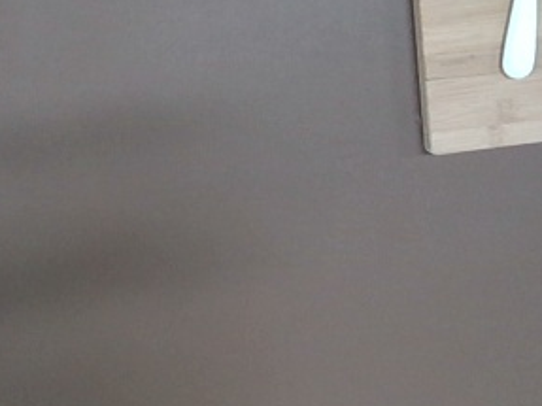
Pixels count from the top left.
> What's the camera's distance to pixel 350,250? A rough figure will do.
562 mm
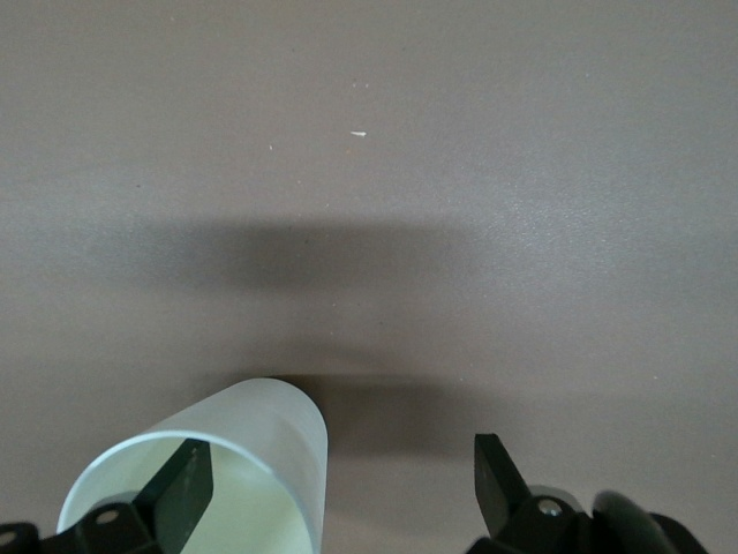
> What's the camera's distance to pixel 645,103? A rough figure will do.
180 mm
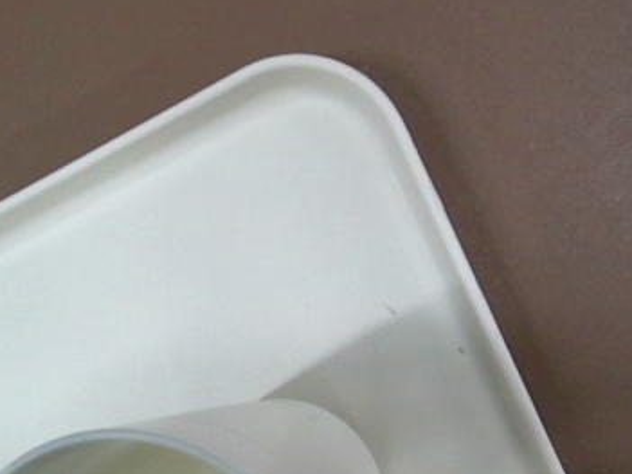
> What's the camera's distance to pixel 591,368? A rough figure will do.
180 mm
